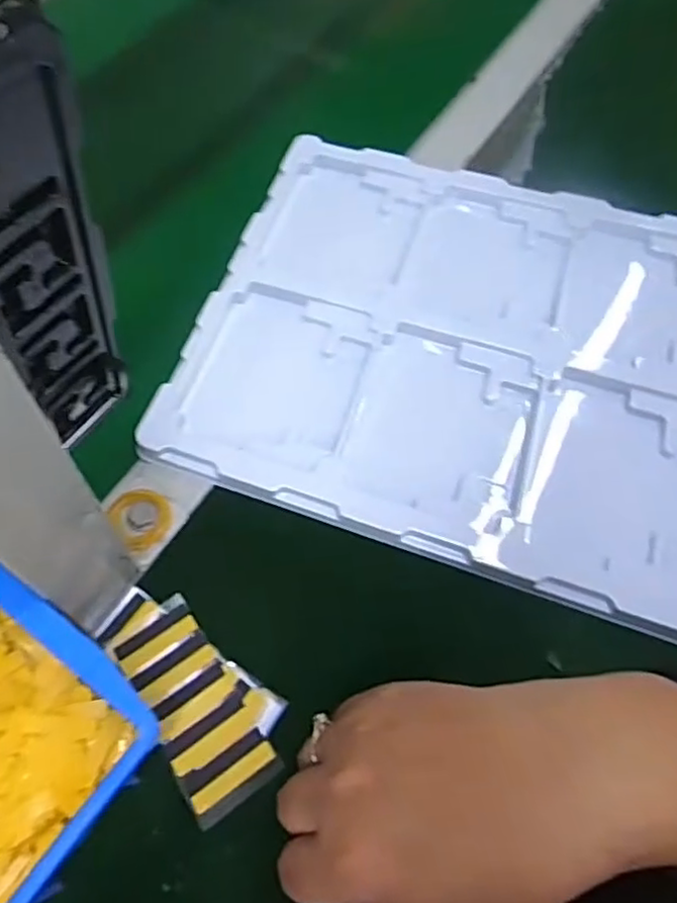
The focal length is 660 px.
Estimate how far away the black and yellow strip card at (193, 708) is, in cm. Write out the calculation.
Endpoints: (133, 588), (246, 799)
Actual size ≈ 11.2 cm
Apparent size = sqrt((246 - 133)^2 + (799 - 588)^2) = 239 px
Distance = focal length * actual size / apparent size = 660 * 11.2 / 239 = 30.9 cm
